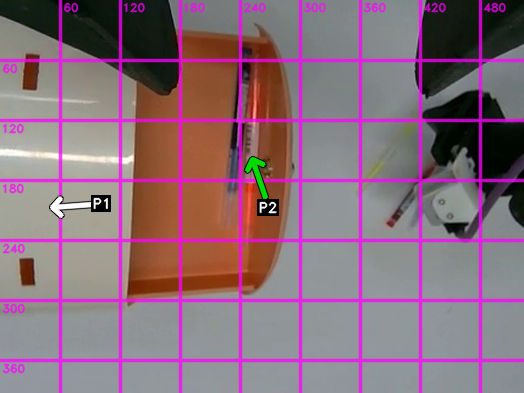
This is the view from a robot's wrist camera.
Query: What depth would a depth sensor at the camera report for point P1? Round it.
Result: It's 27 centimetres away.
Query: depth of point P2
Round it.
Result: 38 centimetres, roughly.
